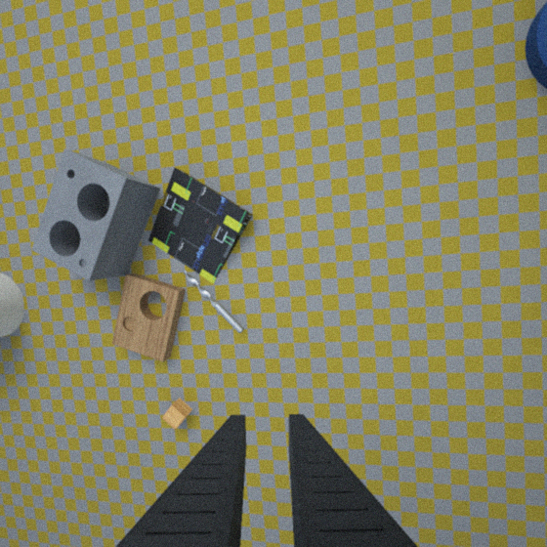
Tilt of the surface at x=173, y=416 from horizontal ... 1 degree
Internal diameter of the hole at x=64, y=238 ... 3.4 cm
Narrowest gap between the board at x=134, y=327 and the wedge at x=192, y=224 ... 2.2 cm
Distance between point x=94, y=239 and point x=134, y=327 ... 10.5 cm
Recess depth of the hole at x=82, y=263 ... 0.3 cm
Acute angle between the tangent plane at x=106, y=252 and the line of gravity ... 0 degrees
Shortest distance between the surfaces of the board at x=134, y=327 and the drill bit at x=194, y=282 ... 1.0 cm
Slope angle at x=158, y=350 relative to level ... 0 degrees
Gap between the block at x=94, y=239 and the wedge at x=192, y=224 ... 0.8 cm
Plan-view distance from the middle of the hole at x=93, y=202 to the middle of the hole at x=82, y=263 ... 5.8 cm
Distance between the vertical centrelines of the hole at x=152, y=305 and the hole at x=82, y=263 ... 6.5 cm
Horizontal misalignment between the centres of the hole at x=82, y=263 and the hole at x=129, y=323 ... 6.9 cm
